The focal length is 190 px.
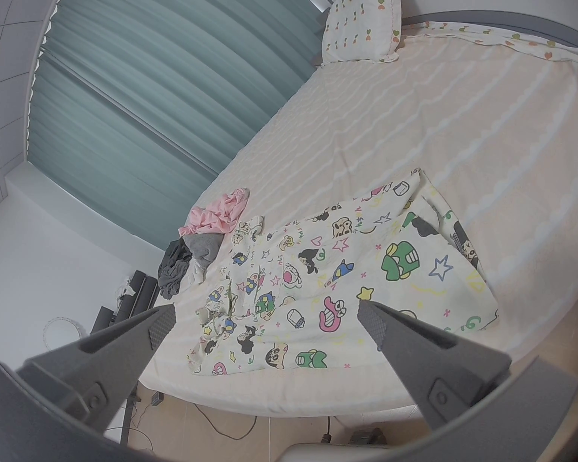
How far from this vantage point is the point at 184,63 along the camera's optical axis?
1041 millimetres

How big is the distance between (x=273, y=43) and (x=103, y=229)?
9.595ft

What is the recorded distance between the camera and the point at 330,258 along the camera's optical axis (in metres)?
0.306

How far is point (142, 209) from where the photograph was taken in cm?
196.2

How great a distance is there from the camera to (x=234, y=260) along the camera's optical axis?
51.3 cm

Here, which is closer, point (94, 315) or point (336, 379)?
point (336, 379)

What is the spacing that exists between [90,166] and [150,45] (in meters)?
1.532

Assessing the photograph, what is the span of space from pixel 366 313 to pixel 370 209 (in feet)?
0.801

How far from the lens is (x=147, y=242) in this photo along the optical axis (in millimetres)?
2361

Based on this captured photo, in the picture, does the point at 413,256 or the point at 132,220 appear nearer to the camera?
the point at 413,256

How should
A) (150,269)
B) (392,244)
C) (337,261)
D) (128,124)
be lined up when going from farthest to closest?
(150,269), (128,124), (337,261), (392,244)

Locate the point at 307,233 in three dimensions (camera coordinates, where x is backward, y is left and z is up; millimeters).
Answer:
(-398, -38, -5)

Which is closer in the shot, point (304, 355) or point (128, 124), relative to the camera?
point (304, 355)

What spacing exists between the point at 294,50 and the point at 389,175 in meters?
1.511

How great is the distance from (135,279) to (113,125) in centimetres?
189.1

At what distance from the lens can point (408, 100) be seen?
342mm

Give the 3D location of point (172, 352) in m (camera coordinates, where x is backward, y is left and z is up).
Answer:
(-0.555, 0.394, -0.443)

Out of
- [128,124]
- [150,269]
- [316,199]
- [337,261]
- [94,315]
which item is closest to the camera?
[337,261]

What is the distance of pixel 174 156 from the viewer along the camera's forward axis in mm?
1586

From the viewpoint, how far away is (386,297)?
21.6 cm

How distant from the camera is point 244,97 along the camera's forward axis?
4.350 feet

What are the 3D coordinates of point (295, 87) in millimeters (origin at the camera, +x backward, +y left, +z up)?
(-1324, -85, 1147)

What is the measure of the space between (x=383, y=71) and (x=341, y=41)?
0.392m
